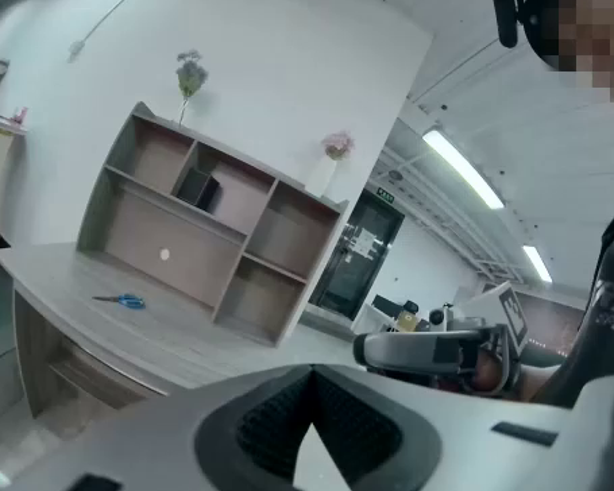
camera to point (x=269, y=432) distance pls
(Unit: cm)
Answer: approx. 6.3 cm
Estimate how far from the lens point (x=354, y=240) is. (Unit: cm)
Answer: approx. 374.7 cm
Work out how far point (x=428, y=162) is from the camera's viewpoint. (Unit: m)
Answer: approx. 2.368 m
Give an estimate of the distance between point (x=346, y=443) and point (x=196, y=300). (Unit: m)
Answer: approx. 0.781 m
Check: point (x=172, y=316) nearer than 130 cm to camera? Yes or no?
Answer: yes
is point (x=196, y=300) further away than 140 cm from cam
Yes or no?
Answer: no
